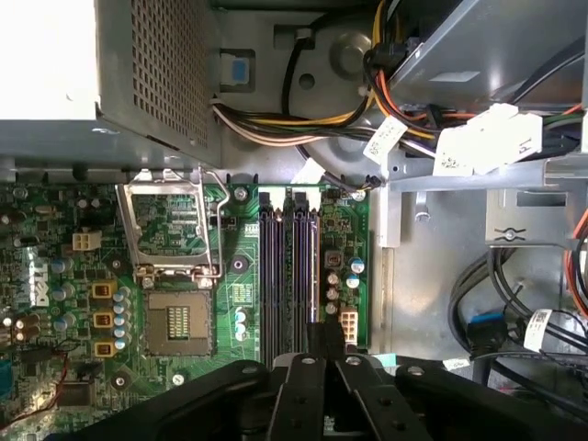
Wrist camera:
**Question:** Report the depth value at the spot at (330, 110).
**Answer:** It's about 23 cm away.

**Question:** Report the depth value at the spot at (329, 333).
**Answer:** It's about 14 cm away.

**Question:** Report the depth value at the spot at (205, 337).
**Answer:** It's about 23 cm away.

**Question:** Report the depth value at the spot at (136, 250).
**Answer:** It's about 21 cm away.

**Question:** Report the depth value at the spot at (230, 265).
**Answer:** It's about 23 cm away.

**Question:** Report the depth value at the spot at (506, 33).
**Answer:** It's about 12 cm away.

